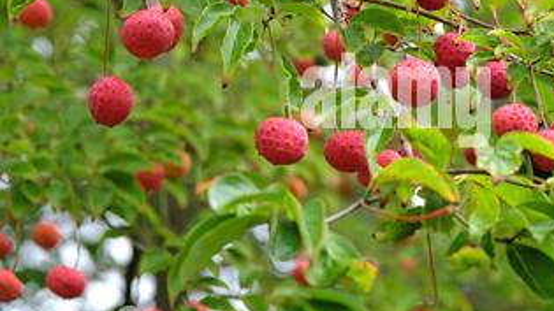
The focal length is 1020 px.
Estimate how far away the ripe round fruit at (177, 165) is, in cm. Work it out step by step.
Opposite edges: (167, 177), (190, 155)
Real size ≈ 9.9 cm
Size in pixels = √((190 − 167)² + (177 − 155)²) = 32 px
Distance from the camera = focal length × real size ÷ size in pixels = 1020 × 9.9 ÷ 32 = 315.6 cm
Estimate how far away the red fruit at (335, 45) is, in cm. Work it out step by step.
Opposite edges: (331, 28), (335, 62)
Real size ≈ 7.0 cm
Size in pixels = √((335 − 331)² + (62 − 28)²) = 34 px
Distance from the camera = focal length × real size ÷ size in pixels = 1020 × 7.0 ÷ 34 = 210.0 cm
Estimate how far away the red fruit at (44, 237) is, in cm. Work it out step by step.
Opposite edges: (31, 235), (62, 235)
Real size ≈ 9.8 cm
Size in pixels = 62 − 31 = 31 px
Distance from the camera = focal length × real size ÷ size in pixels = 1020 × 9.8 ÷ 31 = 322.5 cm
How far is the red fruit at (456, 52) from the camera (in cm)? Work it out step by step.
Opposite edges: (433, 50), (474, 50)
Real size ≈ 7.6 cm
Size in pixels = 474 − 433 = 41 px
Distance from the camera = focal length × real size ÷ size in pixels = 1020 × 7.6 ÷ 41 = 189.1 cm
